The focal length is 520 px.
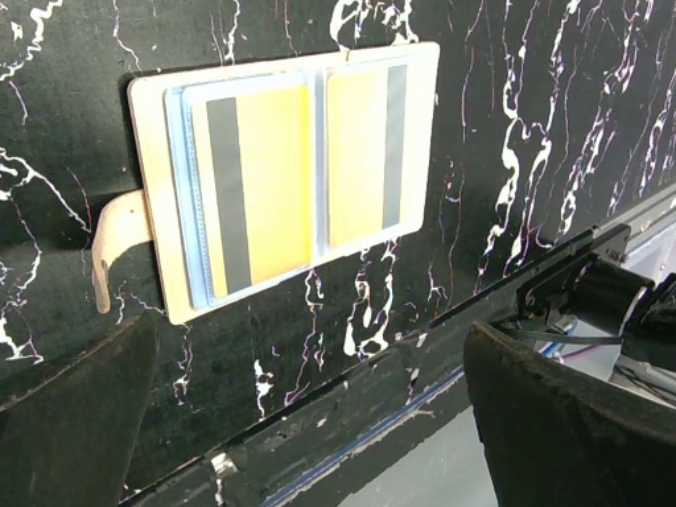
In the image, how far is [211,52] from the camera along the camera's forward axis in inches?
7.60

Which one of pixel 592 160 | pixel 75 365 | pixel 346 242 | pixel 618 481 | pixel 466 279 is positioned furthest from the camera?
pixel 592 160

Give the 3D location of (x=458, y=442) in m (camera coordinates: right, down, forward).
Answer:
(0.115, 0.181, 0.497)

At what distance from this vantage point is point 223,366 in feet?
0.85

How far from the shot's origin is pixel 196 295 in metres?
0.22

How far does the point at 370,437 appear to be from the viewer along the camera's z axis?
38.1cm

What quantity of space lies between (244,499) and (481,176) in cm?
25.5

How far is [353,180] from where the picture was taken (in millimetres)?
255

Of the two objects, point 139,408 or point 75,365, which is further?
point 139,408

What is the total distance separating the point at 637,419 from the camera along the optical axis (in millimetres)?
78

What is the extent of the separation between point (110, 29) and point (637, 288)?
46.5cm

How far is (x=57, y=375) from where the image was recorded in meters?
0.09

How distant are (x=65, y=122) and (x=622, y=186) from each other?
1.689ft

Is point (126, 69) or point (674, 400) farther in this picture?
point (674, 400)

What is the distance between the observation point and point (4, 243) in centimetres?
16.9

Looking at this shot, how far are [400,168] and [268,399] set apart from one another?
0.15 metres

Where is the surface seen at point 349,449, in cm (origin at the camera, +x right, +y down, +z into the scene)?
(0.8, 14.0, 36.7)

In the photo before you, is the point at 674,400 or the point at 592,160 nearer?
the point at 592,160

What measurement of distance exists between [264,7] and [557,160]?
11.42 inches

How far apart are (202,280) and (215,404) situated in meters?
0.08

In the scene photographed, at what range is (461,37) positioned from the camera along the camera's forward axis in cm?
28.2

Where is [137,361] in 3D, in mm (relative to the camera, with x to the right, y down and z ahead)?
(-52, 28, 131)

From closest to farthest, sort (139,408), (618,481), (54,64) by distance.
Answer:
(618,481) < (139,408) < (54,64)
